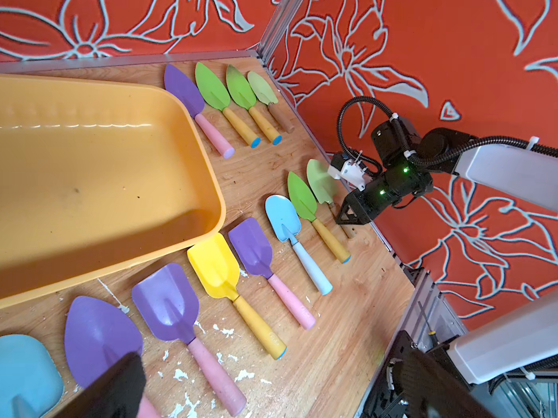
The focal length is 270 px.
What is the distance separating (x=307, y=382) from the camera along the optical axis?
43.2 centimetres

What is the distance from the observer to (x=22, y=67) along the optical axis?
41.0cm

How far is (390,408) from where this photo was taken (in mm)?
472

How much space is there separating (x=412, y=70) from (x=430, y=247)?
0.41 metres

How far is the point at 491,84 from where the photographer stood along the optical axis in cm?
51.6

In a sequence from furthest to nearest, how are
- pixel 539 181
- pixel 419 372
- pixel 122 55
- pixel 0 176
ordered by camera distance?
pixel 122 55 > pixel 539 181 > pixel 0 176 > pixel 419 372

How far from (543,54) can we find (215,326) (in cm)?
67.2

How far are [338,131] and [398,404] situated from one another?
52.1cm

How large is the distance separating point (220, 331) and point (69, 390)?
180mm

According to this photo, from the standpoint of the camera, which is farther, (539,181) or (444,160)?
(444,160)

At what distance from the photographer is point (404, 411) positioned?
501 mm

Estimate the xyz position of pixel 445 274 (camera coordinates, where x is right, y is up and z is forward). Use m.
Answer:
(0.435, -0.162, 0.713)

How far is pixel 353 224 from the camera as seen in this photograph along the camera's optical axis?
65.5cm

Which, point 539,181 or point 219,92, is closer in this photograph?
point 539,181

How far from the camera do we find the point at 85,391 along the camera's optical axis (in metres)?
0.07

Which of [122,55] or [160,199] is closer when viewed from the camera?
[160,199]

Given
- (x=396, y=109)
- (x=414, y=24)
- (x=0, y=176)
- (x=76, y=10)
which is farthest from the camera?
(x=396, y=109)

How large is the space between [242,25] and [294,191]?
431 millimetres

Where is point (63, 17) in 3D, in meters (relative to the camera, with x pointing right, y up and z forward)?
(-0.333, 0.277, 0.406)

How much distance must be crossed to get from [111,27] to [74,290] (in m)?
0.42

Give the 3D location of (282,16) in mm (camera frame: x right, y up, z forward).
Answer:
(10, 485, 728)

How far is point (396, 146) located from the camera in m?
0.50

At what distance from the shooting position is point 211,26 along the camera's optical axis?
24.26 inches
